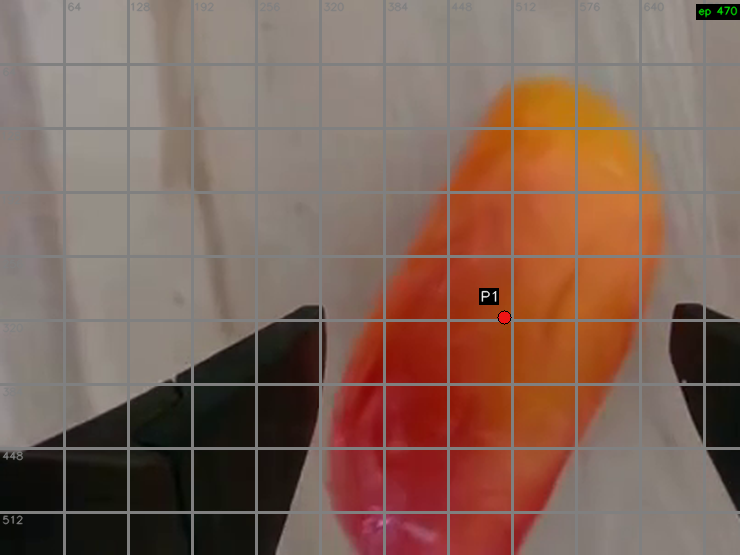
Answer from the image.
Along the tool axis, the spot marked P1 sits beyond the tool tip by 0.6 cm.
